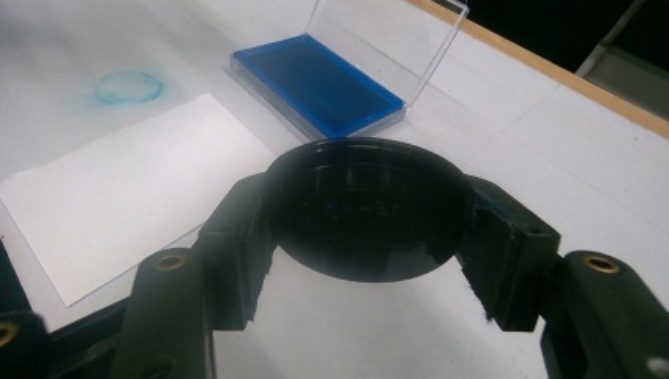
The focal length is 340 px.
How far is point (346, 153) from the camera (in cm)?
9.6
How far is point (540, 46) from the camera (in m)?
1.508
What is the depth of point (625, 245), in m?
0.243
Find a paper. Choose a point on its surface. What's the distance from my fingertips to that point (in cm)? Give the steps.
Where the fingertips would meet: pixel (360, 209), depth ≈ 11.2 cm
Paper: pixel (101, 207), depth ≈ 19.8 cm
Forward = object depth - fingertip depth = 19.8 - 11.2 = 8.6 cm
Right of the fingertips ≈ -14.4 cm
Down from the fingertips ≈ 0.4 cm
Distance = √(forward² + right² + down²) = √(8.6² + (-14.4)² + 0.4²) = 16.8 cm
